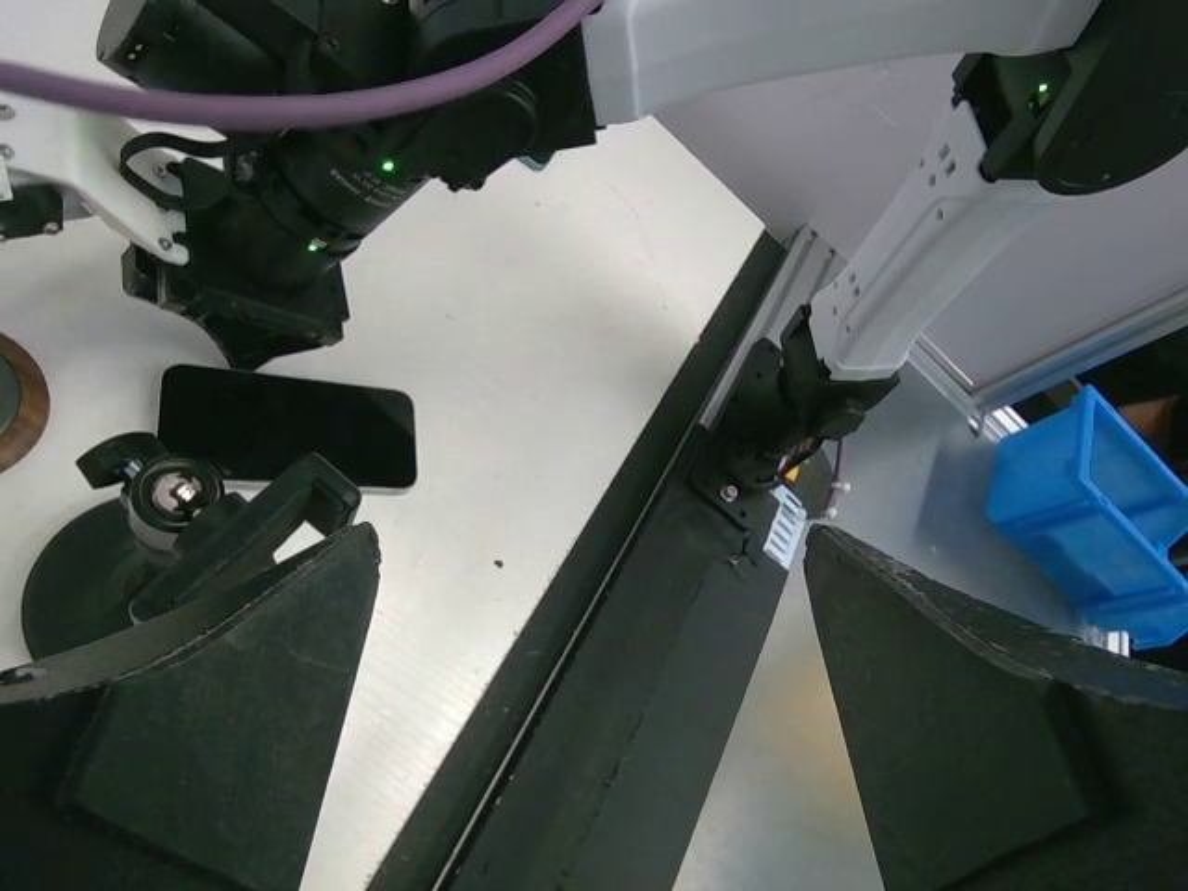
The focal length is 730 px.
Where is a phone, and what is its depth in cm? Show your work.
Location: (245, 422)
Endpoints: (158, 417), (414, 444)
Apparent size = √((414 - 158)² + (444 - 417)²) = 257 px
Physical size ≈ 14.3 cm
Distance from the camera = focal length × physical size / apparent size = 730 × 14.3 / 257 = 40.6 cm
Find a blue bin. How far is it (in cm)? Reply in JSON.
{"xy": [1083, 496], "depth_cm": 68.7}
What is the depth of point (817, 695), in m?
0.56
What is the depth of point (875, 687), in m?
0.11
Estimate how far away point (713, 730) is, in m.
0.50
